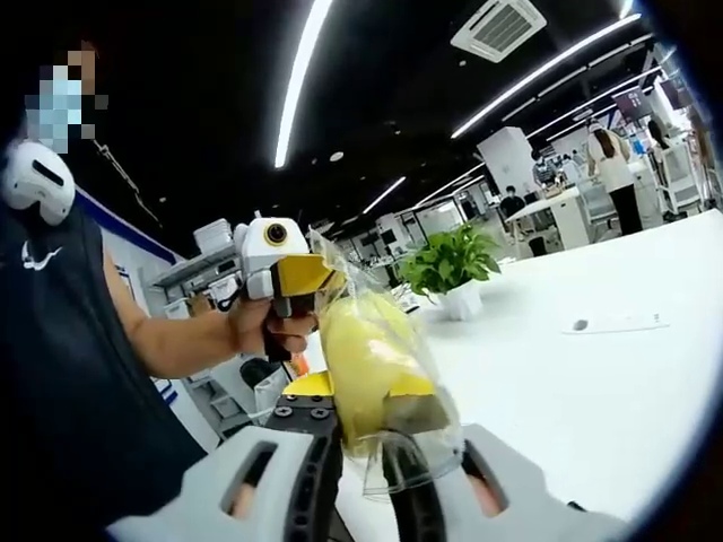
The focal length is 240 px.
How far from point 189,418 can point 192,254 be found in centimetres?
306.0

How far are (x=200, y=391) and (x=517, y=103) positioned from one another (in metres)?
7.00

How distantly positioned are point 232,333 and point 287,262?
18.7 cm

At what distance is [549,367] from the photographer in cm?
33.0

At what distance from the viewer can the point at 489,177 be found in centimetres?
492.3

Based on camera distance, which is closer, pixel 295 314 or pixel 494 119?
pixel 295 314

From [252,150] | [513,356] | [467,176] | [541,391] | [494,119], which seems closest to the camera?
[541,391]

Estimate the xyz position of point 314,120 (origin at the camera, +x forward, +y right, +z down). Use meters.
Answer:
(2.469, -0.593, -1.801)

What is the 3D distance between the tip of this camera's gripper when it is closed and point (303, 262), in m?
0.08

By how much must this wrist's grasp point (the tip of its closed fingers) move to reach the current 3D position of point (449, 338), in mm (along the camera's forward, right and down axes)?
(582, 266, 174)

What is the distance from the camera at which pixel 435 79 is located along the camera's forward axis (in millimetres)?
2260

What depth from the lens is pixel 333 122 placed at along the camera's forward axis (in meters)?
2.67

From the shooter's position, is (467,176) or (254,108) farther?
(467,176)

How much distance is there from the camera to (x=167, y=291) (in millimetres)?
2227

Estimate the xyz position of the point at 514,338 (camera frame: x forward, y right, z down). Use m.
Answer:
(0.502, 0.388, 0.182)

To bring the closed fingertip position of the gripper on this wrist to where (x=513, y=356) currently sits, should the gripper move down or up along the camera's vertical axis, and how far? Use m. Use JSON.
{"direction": "down", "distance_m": 0.149}

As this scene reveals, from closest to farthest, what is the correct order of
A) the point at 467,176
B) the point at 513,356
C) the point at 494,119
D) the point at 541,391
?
1. the point at 541,391
2. the point at 513,356
3. the point at 494,119
4. the point at 467,176

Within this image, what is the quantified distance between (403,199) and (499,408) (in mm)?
5238

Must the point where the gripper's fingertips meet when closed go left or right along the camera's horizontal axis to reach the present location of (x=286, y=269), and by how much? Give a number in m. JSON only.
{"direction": "left", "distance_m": 0.063}

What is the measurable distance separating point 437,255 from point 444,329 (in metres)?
0.27

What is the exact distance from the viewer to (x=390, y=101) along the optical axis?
2.56 metres

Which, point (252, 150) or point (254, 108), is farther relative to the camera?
point (252, 150)

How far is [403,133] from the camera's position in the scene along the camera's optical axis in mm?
3539

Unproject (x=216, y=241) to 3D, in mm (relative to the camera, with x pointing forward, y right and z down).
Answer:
(2095, -1501, -269)

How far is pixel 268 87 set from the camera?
1.64 meters

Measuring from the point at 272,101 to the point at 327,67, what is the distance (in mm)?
645

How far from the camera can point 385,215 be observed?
5321mm
